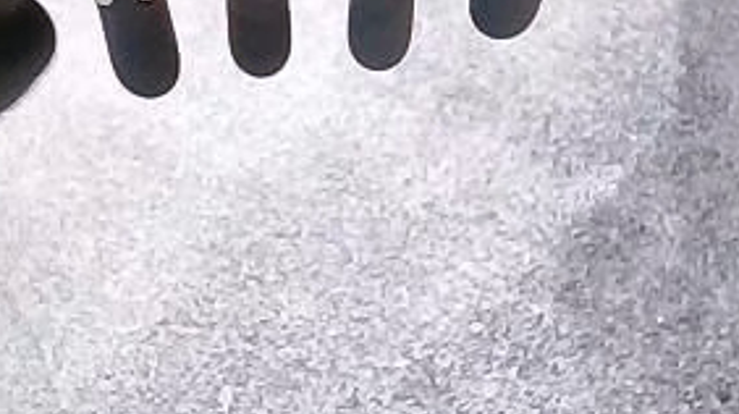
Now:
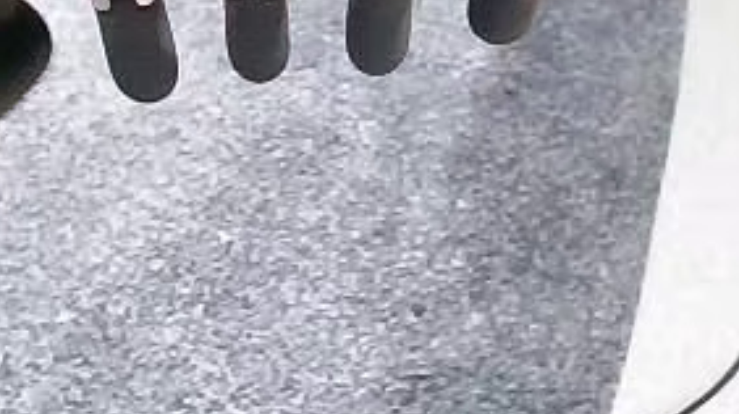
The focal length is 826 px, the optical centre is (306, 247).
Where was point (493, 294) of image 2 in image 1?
out of view
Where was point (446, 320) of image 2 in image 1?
out of view
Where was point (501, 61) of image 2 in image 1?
out of view
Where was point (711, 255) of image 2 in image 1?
out of view
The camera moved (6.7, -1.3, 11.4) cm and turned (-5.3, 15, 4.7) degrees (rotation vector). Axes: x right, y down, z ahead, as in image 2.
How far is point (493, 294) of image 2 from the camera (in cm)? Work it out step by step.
Same point in image 1: out of view, so can't triangulate
Estimated depth ≈ 60.0 cm
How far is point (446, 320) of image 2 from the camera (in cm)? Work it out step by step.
Same point in image 1: out of view, so can't triangulate
Estimated depth ≈ 58.5 cm
